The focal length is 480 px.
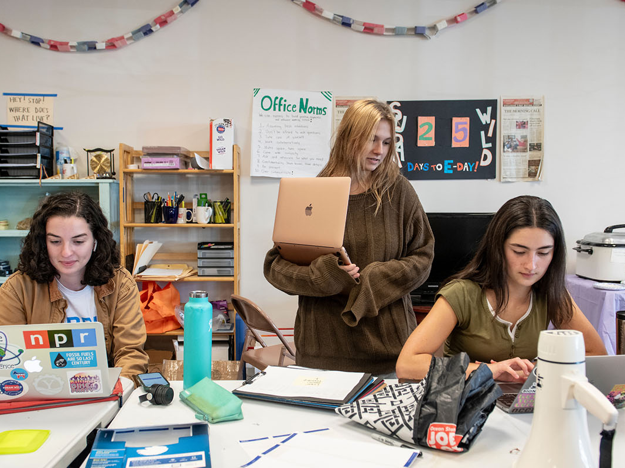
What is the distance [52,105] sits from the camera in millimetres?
3117

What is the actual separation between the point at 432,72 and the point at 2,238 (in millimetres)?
2969

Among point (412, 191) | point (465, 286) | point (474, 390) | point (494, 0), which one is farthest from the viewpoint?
point (494, 0)

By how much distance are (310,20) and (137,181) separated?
1.51 metres

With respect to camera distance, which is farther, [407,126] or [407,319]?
[407,126]

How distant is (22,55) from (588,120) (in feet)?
11.9

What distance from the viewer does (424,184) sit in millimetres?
3108

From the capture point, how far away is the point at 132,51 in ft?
10.2

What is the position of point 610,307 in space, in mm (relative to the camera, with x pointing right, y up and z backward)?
(1408, -348, -2256)

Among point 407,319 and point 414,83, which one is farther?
point 414,83

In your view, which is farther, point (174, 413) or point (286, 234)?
point (286, 234)

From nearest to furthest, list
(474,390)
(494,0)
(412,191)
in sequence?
1. (474,390)
2. (412,191)
3. (494,0)

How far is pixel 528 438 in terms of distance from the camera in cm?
73

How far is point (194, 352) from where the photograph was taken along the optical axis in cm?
113

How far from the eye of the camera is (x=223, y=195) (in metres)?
3.14

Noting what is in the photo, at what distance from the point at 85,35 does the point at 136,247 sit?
1393 mm

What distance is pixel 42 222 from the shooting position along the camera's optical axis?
1567 mm

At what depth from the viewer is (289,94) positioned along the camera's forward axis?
3.08 m

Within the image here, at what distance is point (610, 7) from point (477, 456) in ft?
10.6

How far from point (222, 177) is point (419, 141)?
128 cm

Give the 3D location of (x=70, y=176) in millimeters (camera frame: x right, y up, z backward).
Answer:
(-1467, 350, -2974)

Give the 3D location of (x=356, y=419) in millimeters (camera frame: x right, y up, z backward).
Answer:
(87, -366, -954)

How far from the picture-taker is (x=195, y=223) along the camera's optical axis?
2.92 metres
